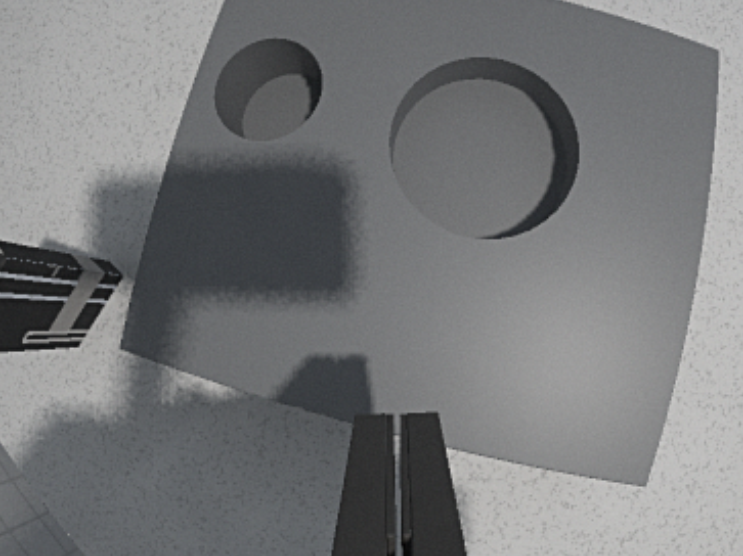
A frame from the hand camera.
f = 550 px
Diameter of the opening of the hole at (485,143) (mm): 54 mm
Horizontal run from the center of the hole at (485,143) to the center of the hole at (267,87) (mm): 66 mm
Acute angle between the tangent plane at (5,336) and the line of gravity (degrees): 0 deg
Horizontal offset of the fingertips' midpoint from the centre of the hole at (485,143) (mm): 77 mm
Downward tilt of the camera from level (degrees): 83 deg
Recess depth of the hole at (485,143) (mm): 16 mm
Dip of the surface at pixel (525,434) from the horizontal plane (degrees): 0 deg
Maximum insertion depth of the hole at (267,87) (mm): 28 mm
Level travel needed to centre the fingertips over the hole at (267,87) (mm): 102 mm
